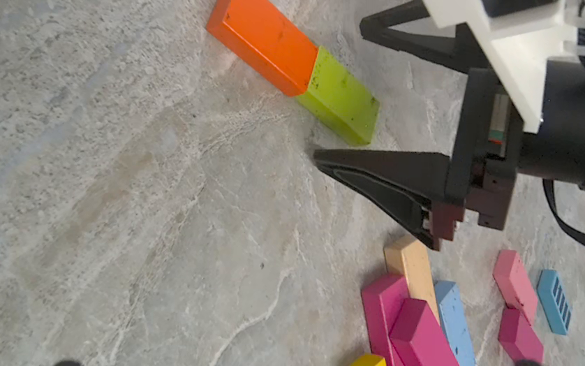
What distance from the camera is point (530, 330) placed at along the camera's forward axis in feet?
1.43

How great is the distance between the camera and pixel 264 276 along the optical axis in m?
0.24

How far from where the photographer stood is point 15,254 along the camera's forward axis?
0.557 ft

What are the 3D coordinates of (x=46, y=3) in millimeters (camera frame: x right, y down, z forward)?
(-95, -65, 175)

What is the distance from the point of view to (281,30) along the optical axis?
23.9cm

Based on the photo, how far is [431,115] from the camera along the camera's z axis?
368 mm

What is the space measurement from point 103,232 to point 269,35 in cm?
11.6

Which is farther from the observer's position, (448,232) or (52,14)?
(448,232)

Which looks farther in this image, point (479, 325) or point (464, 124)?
point (479, 325)

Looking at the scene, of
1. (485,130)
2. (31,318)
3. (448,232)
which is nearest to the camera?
(31,318)

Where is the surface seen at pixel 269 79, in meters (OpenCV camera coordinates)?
(-0.013, -0.052, 0.247)

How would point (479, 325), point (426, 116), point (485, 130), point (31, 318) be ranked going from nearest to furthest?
point (31, 318)
point (485, 130)
point (426, 116)
point (479, 325)

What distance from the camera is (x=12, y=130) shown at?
0.553ft

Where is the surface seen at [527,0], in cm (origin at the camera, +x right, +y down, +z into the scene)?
(8.0, -5.9, 15.2)

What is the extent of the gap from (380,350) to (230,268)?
119 millimetres

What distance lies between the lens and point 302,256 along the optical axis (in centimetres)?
26.4

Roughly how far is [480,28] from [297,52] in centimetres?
10.6

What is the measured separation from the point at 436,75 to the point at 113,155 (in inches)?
10.79

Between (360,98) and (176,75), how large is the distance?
11.7 cm

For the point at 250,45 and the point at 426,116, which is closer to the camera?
the point at 250,45

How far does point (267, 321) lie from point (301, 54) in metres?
0.13

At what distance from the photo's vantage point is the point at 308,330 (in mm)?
266

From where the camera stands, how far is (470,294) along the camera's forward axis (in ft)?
1.29
